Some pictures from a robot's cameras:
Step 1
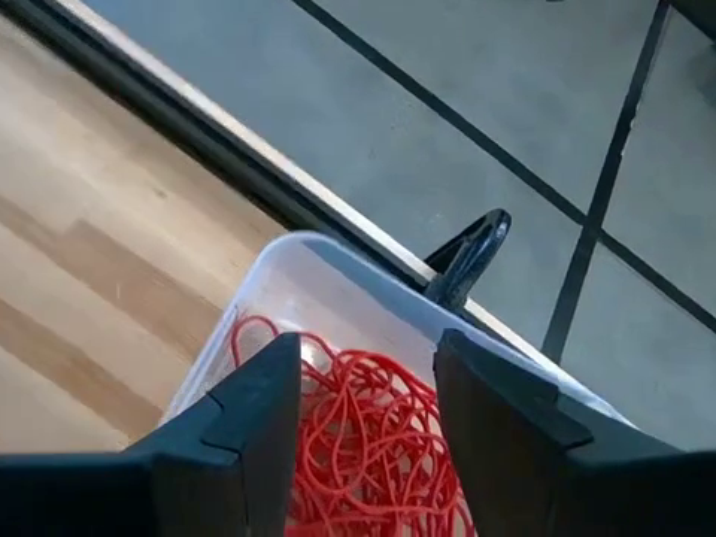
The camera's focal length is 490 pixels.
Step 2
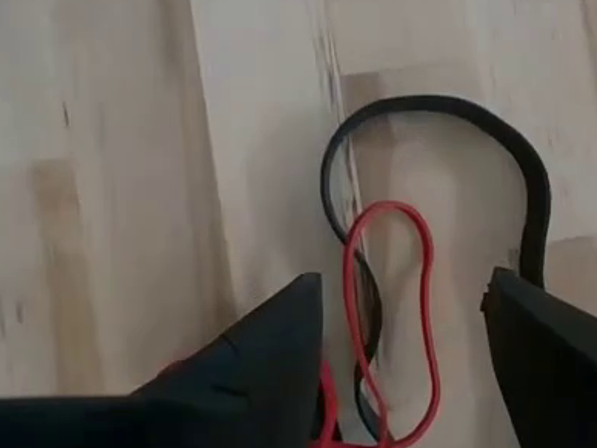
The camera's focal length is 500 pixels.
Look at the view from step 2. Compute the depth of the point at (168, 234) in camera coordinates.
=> 16.4 centimeters
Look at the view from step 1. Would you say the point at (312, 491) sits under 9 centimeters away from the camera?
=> No
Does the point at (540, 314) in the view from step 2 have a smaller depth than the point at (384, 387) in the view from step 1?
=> Yes
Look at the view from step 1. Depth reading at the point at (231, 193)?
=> 28.4 centimeters
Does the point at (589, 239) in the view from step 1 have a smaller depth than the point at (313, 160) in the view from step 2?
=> No
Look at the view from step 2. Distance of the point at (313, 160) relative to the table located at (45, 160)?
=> 8.4 centimeters
